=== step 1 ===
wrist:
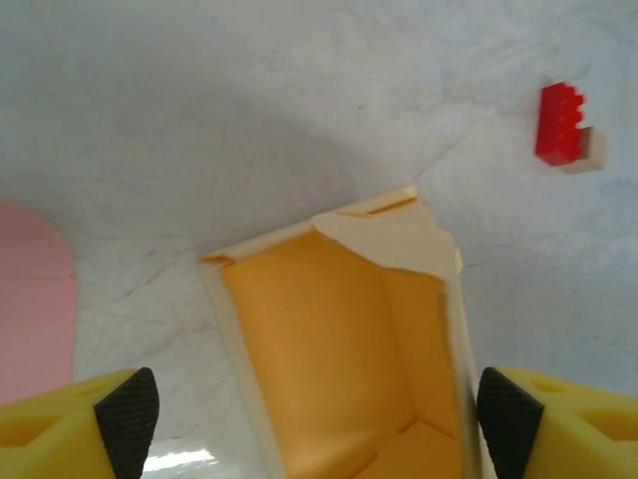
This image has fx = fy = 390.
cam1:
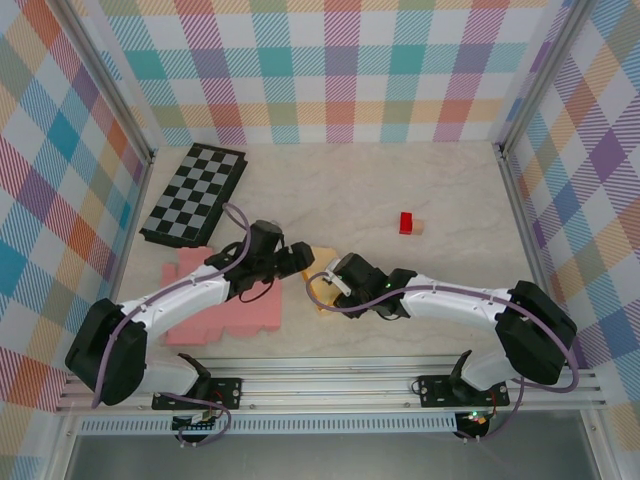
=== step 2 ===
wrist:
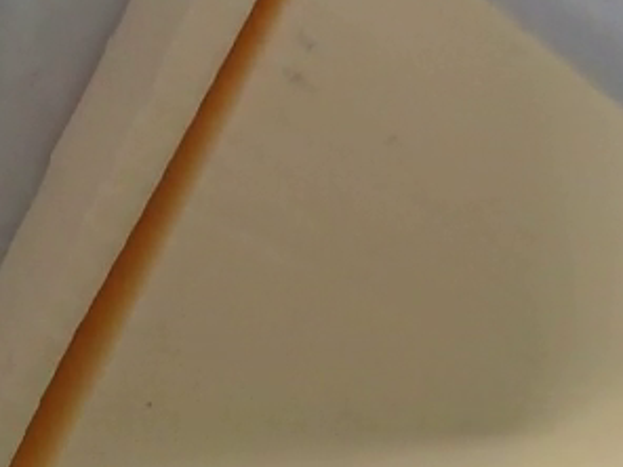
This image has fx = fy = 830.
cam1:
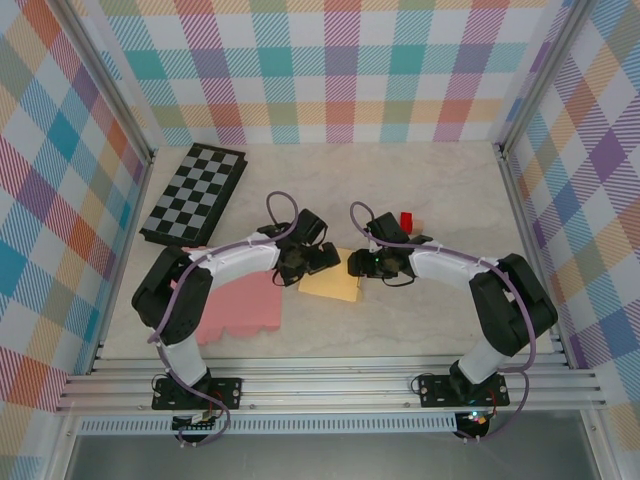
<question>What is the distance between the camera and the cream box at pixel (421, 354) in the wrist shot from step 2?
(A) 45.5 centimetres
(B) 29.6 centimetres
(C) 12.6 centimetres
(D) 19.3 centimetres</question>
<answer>C</answer>
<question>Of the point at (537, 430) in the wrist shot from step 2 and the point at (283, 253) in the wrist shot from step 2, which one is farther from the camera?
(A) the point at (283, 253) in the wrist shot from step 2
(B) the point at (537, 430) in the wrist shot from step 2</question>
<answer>B</answer>
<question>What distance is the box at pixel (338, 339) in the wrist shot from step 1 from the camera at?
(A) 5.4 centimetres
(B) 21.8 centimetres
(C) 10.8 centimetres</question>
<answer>B</answer>
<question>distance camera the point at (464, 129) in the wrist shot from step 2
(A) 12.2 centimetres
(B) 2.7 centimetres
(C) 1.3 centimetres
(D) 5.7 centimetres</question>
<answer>A</answer>
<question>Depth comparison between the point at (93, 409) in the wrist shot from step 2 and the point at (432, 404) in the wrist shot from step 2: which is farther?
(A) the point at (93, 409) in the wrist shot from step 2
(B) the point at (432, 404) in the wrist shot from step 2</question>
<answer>B</answer>
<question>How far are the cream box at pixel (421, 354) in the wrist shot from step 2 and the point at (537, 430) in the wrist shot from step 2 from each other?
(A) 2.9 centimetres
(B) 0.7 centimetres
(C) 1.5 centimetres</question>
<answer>A</answer>
